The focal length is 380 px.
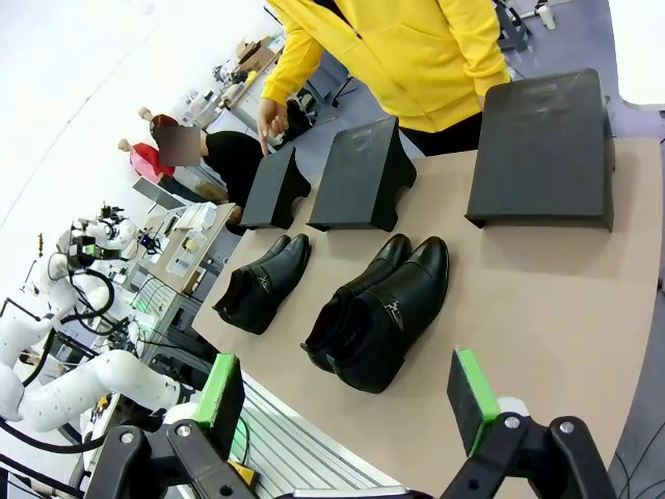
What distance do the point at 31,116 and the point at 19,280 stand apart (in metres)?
2.101

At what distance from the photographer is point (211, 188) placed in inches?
193.26

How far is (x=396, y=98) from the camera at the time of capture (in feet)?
2.872

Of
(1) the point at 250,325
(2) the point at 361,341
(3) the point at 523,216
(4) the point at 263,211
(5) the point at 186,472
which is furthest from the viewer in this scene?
(4) the point at 263,211

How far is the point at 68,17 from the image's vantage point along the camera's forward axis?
3.229m

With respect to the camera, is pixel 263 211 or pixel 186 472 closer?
pixel 186 472

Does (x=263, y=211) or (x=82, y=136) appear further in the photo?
(x=82, y=136)

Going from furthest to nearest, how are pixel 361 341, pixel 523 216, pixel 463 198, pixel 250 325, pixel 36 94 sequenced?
1. pixel 36 94
2. pixel 250 325
3. pixel 463 198
4. pixel 361 341
5. pixel 523 216

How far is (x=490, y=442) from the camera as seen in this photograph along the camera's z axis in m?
0.085

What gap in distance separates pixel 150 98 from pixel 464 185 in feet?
15.807

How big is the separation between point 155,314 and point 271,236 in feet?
4.317

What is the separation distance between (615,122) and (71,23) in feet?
18.467

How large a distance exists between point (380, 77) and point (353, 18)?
0.170 meters

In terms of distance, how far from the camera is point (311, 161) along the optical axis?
3.591 metres

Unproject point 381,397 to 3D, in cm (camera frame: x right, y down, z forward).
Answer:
(7.3, 21.2, 53.9)

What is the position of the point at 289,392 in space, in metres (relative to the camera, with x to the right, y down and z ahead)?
(-0.084, 0.256, 0.680)

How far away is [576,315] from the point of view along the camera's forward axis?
40.0 cm

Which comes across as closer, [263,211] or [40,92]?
[263,211]

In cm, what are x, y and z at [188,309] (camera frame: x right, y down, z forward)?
(-83.5, 30.0, 205.0)

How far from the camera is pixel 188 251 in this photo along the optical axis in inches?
80.20

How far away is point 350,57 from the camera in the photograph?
2.667 ft

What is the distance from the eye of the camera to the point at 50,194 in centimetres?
376.6

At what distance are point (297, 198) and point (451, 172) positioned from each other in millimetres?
544
